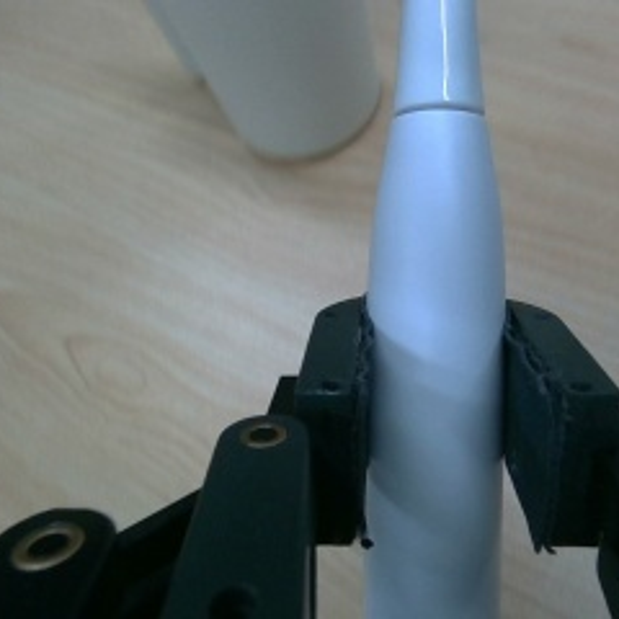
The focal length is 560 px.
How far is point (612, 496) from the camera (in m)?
0.071
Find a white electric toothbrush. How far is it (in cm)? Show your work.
Position in the image: (437, 248)
Edge pixels: (369, 308), (503, 310)
Size in the image = √((503 − 369)² + (310 − 308)²) = 134 px
True size ≈ 2.1 cm
Depth = focal length × true size ÷ size in the image = 560 × 2.1 ÷ 134 = 8.8 cm
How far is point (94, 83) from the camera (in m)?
0.304
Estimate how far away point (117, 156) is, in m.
0.275
